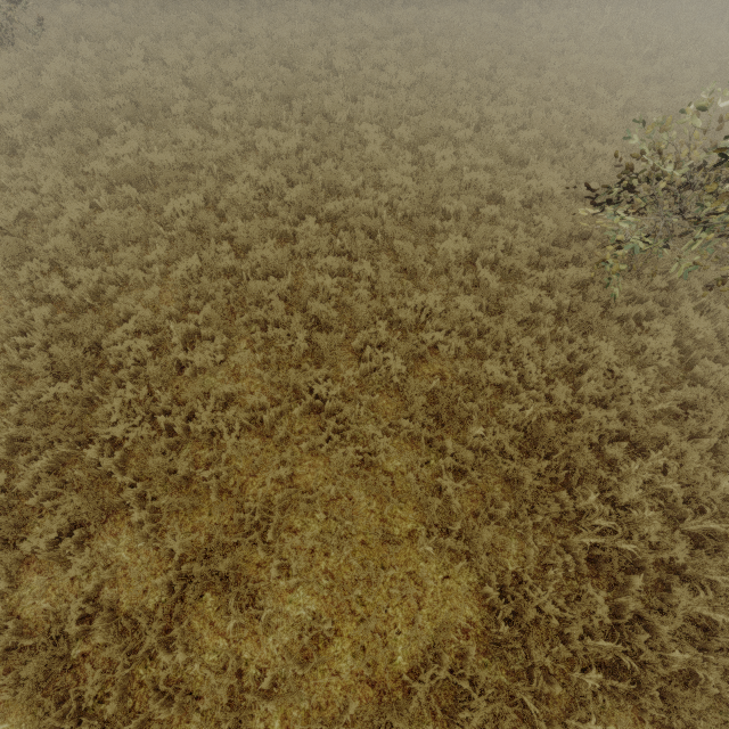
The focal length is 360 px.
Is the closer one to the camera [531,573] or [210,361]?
[531,573]

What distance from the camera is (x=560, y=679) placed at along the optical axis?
4387 mm

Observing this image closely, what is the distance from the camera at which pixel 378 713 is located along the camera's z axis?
3879 mm

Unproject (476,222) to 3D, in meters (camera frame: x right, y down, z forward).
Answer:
(2.70, -3.42, 8.78)

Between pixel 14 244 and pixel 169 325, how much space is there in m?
3.62

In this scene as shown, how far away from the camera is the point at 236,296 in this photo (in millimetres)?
7109

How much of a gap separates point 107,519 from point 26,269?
16.2 feet

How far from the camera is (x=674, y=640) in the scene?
15.1ft

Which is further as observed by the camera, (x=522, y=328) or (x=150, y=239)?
(x=150, y=239)

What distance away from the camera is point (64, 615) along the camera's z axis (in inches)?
173

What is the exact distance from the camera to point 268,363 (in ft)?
21.3

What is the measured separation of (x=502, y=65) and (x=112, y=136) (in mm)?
13330

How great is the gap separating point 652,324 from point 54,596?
10548 mm

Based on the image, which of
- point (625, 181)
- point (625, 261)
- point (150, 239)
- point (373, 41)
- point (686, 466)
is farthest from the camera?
point (373, 41)

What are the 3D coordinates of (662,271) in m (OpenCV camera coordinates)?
(6.65, -2.07, 8.14)

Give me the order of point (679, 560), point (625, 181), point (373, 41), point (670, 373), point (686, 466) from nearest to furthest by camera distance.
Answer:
point (679, 560)
point (686, 466)
point (625, 181)
point (670, 373)
point (373, 41)

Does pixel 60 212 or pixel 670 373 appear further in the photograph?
pixel 60 212

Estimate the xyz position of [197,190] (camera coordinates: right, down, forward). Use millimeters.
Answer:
(-3831, -3987, 8367)

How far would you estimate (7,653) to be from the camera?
411cm

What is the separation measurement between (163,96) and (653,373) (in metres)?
14.3

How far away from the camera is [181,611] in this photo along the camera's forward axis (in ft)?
14.6

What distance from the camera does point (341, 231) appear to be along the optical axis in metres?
7.93

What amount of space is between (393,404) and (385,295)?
2358 millimetres
